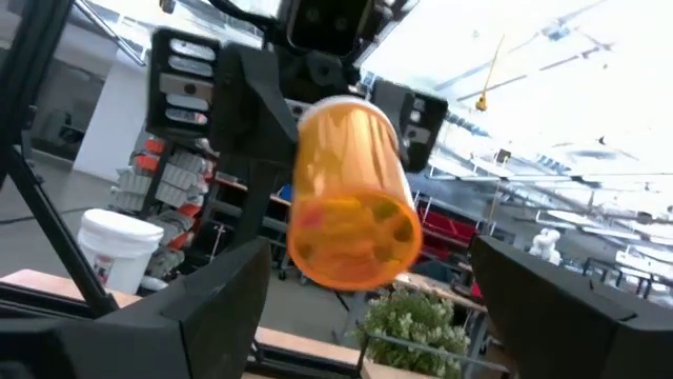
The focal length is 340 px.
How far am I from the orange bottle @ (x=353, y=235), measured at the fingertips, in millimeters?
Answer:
11 mm
